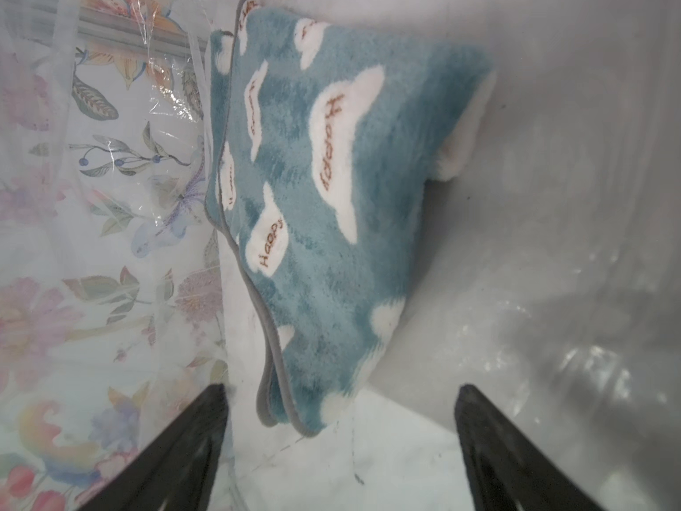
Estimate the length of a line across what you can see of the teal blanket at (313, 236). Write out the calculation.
Real span ≈ 20.4 cm
Edges: (273, 424), (358, 30)
Span in the image = √((358 − 273)² + (424 − 30)²) = 403 px
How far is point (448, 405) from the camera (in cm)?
12.8
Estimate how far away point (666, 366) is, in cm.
7.3
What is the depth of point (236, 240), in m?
0.318
